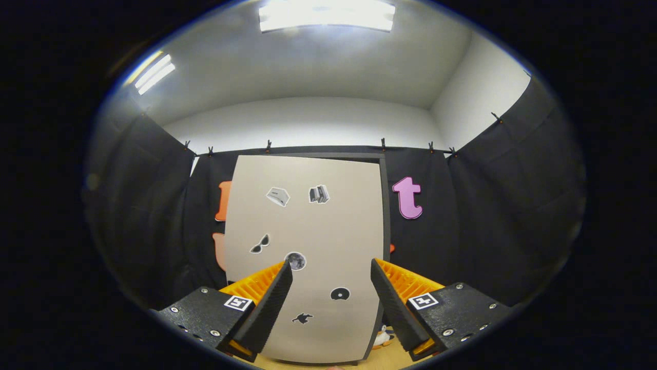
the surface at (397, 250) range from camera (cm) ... 73
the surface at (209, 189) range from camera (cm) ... 94
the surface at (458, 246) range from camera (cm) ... 70
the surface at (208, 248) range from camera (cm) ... 80
